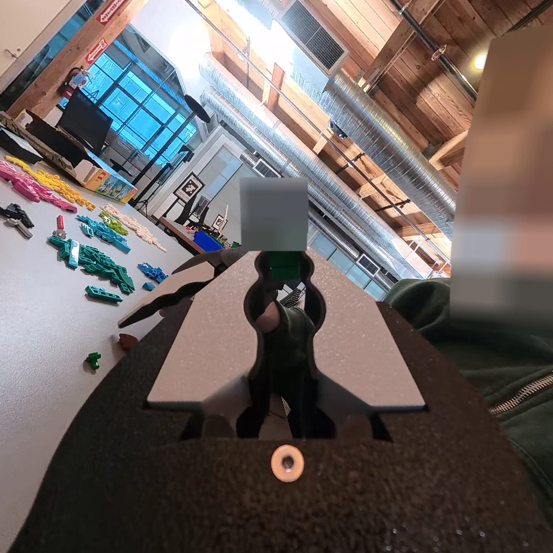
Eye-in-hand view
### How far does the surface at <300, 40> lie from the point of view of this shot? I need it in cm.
Around 243.9 cm.

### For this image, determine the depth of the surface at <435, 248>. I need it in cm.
461.3 cm.

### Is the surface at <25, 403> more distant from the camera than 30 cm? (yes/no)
no

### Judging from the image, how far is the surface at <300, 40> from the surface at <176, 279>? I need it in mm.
Just about 3066 mm.

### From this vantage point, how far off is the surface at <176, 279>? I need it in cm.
About 26.3 cm from the camera.

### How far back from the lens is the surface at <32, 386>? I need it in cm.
13.6 cm.

